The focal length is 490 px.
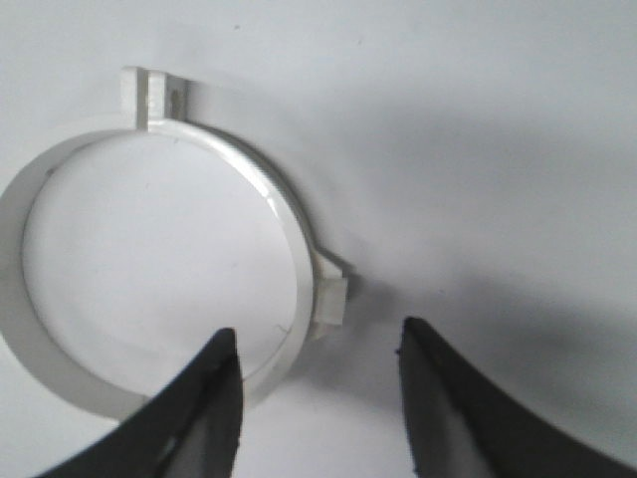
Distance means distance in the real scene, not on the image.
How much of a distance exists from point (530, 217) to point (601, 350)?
5.6cm

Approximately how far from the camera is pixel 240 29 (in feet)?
0.578

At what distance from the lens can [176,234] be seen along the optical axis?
0.626 feet

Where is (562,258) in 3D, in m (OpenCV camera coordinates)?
(0.089, 0.011, 0.178)

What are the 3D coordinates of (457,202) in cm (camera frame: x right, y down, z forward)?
(5.3, -0.9, 18.3)

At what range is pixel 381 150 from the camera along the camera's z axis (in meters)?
0.180

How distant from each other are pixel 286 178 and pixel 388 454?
117mm

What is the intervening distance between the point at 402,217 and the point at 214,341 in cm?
10.0

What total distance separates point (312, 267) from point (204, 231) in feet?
0.161

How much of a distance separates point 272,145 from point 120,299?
0.086 metres

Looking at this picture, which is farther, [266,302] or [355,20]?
[266,302]

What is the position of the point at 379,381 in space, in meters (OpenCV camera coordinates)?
(0.026, 0.061, 0.195)

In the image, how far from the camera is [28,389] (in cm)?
20.6

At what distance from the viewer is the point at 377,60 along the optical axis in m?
0.175

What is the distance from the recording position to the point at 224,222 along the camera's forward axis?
0.189 meters

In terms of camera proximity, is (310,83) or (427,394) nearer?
(427,394)

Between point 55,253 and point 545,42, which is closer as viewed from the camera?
point 545,42

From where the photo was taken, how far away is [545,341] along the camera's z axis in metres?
0.184

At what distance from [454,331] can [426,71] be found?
0.097 meters

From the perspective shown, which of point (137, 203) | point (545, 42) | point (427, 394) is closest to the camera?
point (427, 394)

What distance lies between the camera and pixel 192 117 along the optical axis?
7.18 inches

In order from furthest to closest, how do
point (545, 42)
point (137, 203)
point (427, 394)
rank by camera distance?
point (137, 203)
point (545, 42)
point (427, 394)

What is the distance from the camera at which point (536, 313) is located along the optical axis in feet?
0.597
